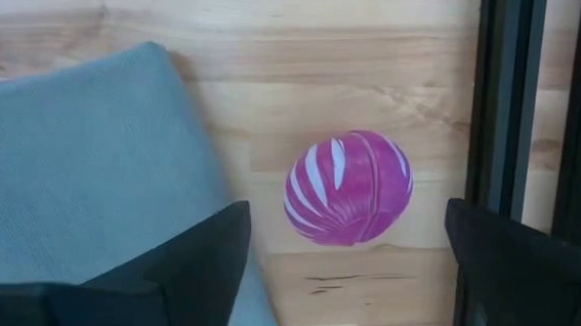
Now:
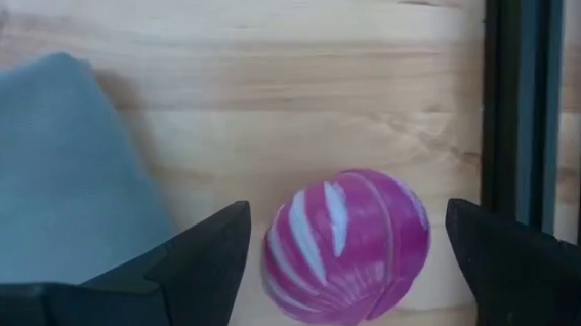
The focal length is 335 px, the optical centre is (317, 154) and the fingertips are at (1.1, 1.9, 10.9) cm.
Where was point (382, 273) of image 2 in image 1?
[369, 203]
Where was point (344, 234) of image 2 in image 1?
[343, 174]
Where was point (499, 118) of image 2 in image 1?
[486, 94]
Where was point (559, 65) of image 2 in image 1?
[541, 50]
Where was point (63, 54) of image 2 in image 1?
[150, 43]
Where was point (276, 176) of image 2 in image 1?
[297, 134]
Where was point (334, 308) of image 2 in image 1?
[334, 227]
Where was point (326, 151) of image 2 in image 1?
[338, 116]
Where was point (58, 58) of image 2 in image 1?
[148, 47]
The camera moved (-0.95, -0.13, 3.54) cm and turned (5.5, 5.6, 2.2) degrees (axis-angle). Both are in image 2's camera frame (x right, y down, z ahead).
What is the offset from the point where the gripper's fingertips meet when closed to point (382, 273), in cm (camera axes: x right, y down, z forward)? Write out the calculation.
In image 1: (369, 203)
Lens distortion: small
Without the rotation = (369, 203) rotated by (-5.5, -5.6, -2.2) degrees = (339, 234)
Shift in x = 339 − 382 = -43 px
Pixels from centre = 339 − 317 = 22 px
Depth = (focal length × move right − pixels from centre × move ahead) ÷ shift = (335 × (-0.95) − 22 × 3.54) ÷ (-43) = (-318.25 − 77.88) ÷ (-43) = -396.13 ÷ (-43) = 9.2 cm
Right of the camera = (x − centre x) × depth ÷ focal length = (382 − 317) × 9.2 ÷ 335 = 1.8 cm
Down from the camera = (y − centre y) × depth ÷ focal length = (273 − 154) × 9.2 ÷ 335 = 3.3 cm
Offset = (right, down, depth) − fingertips = (1.8, 3.3, 9.2) − (1.1, 1.9, 10.9) = (0.7, 1.4, -1.7) cm
Between the fingers? yes
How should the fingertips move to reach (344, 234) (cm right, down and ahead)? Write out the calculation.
In image 1: (343, 174)
Lens distortion: small
Without the rotation = (343, 174) rotated by (-5.5, -5.6, -2.2) degrees = (312, 206)
Shift in x = 312 − 344 = -32 px
Pixels from centre = 312 − 317 = -5 px
Depth = (focal length × move right − pixels from centre × move ahead) ÷ shift = (335 × (-0.95) − (-5) × 3.54) ÷ (-32) = (-318.25 − (-17.7)) ÷ (-32) = -300.55 ÷ (-32) = 9.4 cm
Right of the camera = (x − centre x) × depth ÷ focal length = (344 − 317) × 9.4 ÷ 335 = 0.8 cm
Down from the camera = (y − centre y) × depth ÷ focal length = (234 − 154) × 9.4 ÷ 335 = 2.2 cm
Offset = (right, down, depth) − fingertips = (0.8, 2.2, 9.4) − (1.1, 1.9, 10.9) = (-0.3, 0.3, -1.5) cm
Between the fingers? yes
